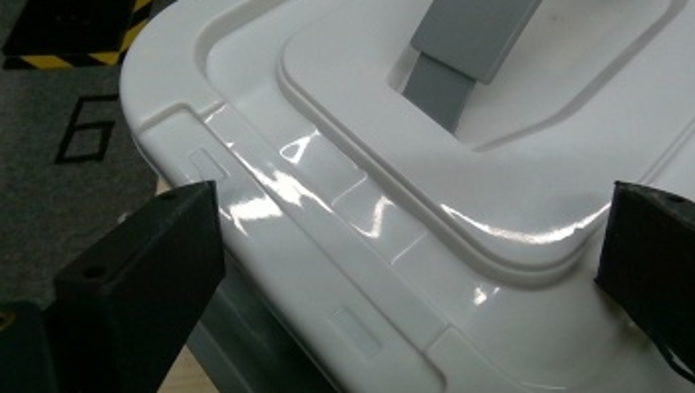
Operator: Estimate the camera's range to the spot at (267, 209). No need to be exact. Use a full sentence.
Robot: The depth of the spot at (267, 209) is 0.10 m.
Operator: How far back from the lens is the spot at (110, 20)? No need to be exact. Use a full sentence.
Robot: The camera sees the spot at (110, 20) at a depth of 1.27 m.
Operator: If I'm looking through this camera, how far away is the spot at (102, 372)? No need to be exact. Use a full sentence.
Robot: The camera is separated from the spot at (102, 372) by 0.06 m.
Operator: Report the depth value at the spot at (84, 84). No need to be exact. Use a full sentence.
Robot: In camera coordinates, the spot at (84, 84) has a depth of 1.16 m.
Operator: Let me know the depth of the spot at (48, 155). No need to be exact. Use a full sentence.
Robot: The range from the camera to the spot at (48, 155) is 1.05 m.
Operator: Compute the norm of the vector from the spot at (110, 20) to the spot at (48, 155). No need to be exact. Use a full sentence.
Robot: The spot at (110, 20) and the spot at (48, 155) are 0.47 m apart.
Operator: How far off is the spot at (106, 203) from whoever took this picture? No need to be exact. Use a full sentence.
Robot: Looking through the camera, the spot at (106, 203) is about 0.98 m away.
